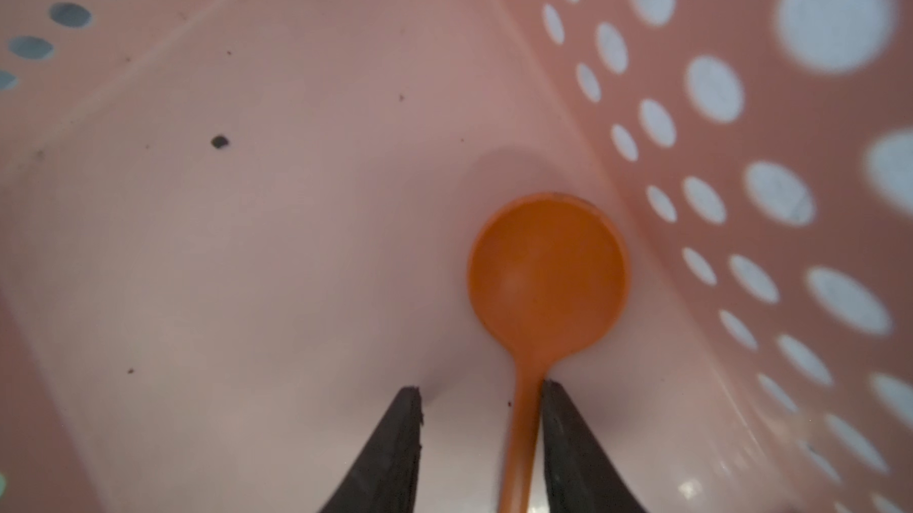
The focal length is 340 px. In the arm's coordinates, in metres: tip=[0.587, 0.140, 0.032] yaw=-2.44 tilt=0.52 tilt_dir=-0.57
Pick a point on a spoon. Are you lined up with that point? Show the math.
Spoon: pixel (546, 270)
Going straight down, the gripper lands at: (474, 397)
Error right in the image: about 0.021 m
Error up in the image: about 0.034 m
Image right, in the arm's axes = (cos(yaw), sin(yaw)) = (cos(-2.44), sin(-2.44)) = (-0.764, -0.645)
Image up, in the arm's axes = (-sin(yaw), cos(yaw)) = (0.645, -0.764)
Move = error right * image right + error up * image up = 0.021 * (-0.764, -0.645) + 0.034 * (0.645, -0.764) = (0.006, -0.040) m
Goal = tip + move = (0.587, 0.140) + (0.006, -0.040) = (0.593, 0.100) m
Distance to move = sqrt(0.006^2 + (-0.040)^2) = 0.040 m
Lined up (within 0.02 m)? 0.040 >= 0.02, so no
